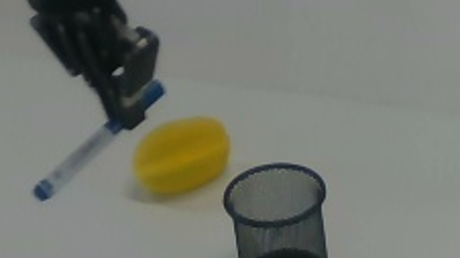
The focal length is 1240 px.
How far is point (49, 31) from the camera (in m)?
0.99
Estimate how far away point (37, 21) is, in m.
0.99
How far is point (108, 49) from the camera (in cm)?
94.0
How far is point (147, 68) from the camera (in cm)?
94.3
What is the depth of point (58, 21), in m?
0.95
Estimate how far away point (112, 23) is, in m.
0.92
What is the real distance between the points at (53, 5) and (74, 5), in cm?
1.5
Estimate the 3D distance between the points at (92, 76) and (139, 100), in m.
0.04
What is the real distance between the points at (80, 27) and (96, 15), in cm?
2.4
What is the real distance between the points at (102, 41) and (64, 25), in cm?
3.7
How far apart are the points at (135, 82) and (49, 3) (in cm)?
9.1
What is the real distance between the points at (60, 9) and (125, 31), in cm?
5.1
